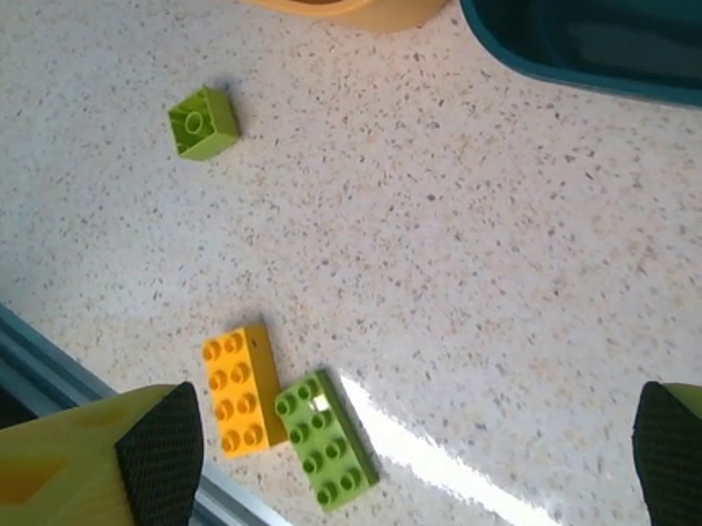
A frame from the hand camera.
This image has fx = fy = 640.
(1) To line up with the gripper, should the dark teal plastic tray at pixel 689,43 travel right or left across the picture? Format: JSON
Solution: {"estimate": "left"}
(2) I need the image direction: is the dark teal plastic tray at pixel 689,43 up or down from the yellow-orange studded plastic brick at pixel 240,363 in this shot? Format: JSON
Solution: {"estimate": "up"}
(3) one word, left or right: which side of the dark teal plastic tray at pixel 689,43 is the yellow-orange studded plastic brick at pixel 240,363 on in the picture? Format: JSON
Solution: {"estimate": "left"}
